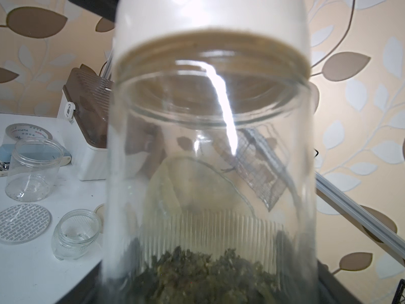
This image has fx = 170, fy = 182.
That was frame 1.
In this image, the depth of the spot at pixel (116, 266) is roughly 0.073 m.
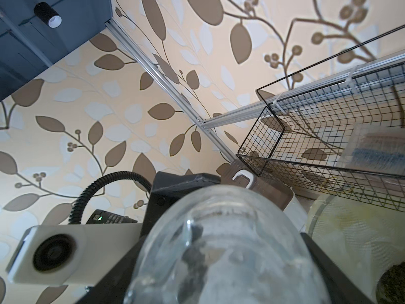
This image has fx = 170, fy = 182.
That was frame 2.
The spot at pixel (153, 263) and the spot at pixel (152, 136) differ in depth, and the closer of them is the spot at pixel (153, 263).
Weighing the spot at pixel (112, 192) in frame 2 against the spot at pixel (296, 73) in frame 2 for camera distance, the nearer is the spot at pixel (296, 73) in frame 2.
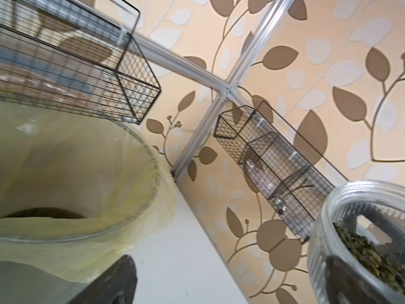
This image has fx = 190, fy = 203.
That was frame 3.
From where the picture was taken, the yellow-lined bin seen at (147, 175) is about 0.379 m away.
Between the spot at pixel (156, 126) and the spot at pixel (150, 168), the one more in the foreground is the spot at pixel (150, 168).
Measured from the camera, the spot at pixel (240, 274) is 0.675 m away.
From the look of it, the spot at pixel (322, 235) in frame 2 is 0.302 m from the camera.
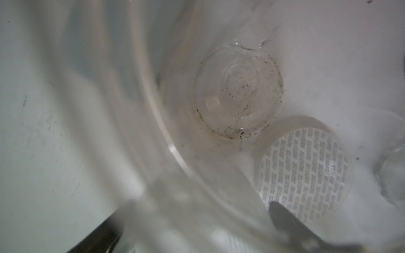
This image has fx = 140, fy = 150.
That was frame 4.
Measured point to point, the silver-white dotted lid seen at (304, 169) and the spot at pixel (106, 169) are 0.182 m apart.
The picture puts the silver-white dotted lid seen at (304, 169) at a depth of 0.128 m.
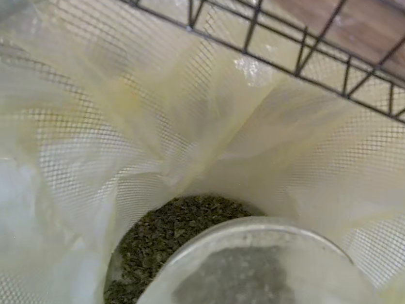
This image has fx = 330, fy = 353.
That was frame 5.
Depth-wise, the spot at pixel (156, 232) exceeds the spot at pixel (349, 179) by 0.149 m.
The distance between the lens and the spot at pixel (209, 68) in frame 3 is 0.616 m.
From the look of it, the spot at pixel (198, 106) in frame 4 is 0.125 m from the camera.
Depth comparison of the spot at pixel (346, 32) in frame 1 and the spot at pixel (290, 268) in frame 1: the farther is the spot at pixel (346, 32) in frame 1.
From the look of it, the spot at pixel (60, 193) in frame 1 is 0.477 m from the camera.
